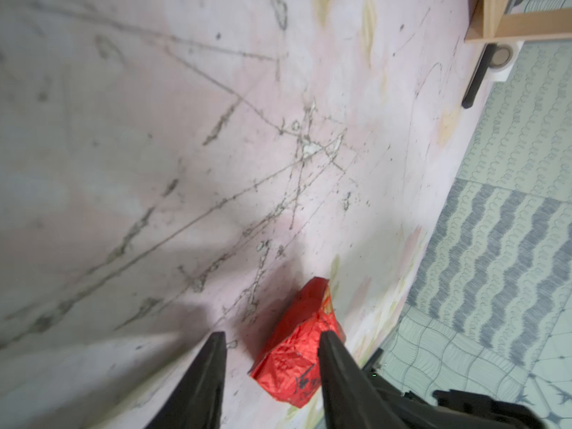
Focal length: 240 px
Q: Point (410,359) from point (412,133), distance?
1. 0.154 metres 2. 0.331 metres 3. 0.712 metres 4. 0.072 metres
A: 3. 0.712 metres
Q: What's the distance to point (410,359) from the camera position?
1. 1.574 metres 2. 1.062 metres 3. 0.716 metres
A: 3. 0.716 metres
Q: I'm trying to figure out if point (161,356) or point (356,187) is closer to the camera. Which?
1. point (356,187) 2. point (161,356)
A: 2. point (161,356)
Q: What's the z-distance of point (446,174) from the camera?
1. 0.476 metres 2. 0.971 metres 3. 0.233 metres 4. 1.982 metres
A: 1. 0.476 metres
Q: Seen from the camera, which is farther off, point (277,155) or point (412,133)?
1. point (412,133) 2. point (277,155)
A: 1. point (412,133)
Q: Is point (364,307) more distant from the camera than 0.48 metres?
1. No 2. Yes
A: 1. No
Q: how far between point (364,307) and point (446,174)
1. 0.524 metres 2. 0.323 metres 3. 0.199 metres
A: 2. 0.323 metres
Q: Judging from the image, how far is point (277,155) from point (161,356)?
1. 0.168 metres 2. 0.081 metres
A: 2. 0.081 metres
